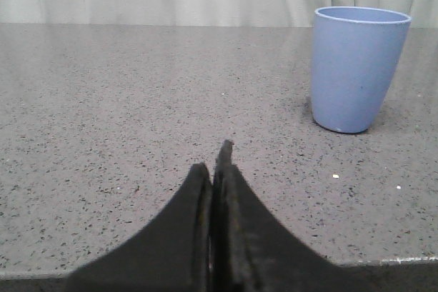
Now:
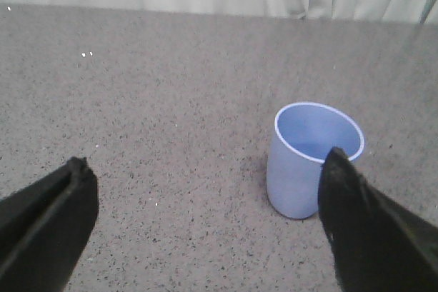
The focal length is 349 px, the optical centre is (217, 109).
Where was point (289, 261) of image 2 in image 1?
[346, 160]
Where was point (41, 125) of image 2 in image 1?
[81, 80]
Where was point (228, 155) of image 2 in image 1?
[266, 97]
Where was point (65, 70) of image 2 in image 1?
[104, 53]
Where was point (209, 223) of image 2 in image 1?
[253, 136]
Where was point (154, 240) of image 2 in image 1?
[195, 145]
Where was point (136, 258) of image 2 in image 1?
[176, 157]
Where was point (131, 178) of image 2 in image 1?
[169, 109]
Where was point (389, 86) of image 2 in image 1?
[426, 59]
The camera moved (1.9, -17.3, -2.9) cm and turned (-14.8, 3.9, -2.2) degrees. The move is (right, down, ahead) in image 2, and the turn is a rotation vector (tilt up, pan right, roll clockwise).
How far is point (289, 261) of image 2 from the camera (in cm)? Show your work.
In image 1: (346, 160)
Lens distortion: small
Corrected for the turn = (346, 160) rotated by (14.8, -3.9, 2.2) degrees = (319, 74)
Shift in y = 74 - 261 = -187 px
Pixels from centre = 74 - 109 = -35 px
Depth = (focal length × move down - pixels from centre × move ahead) / shift = (349 × (-17.3) - (-35) × (-2.9)) / (-187) = (-6037.7 - 101.5) / (-187) = -6139.2 / (-187) = 32.8 cm
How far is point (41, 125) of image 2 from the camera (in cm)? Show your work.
In image 1: (81, 80)
Lens distortion: small
Corrected for the turn = (81, 80) rotated by (14.8, -3.9, 2.2) degrees = (47, -24)
Shift in y = -24 - 125 = -149 px
Pixels from centre = -24 - 109 = -133 px
Depth = (focal length × move down - pixels from centre × move ahead) / shift = (349 × (-17.3) - (-133) × (-2.9)) / (-149) = (-6037.7 - 385.7) / (-149) = -6423.4 / (-149) = 43.1 cm
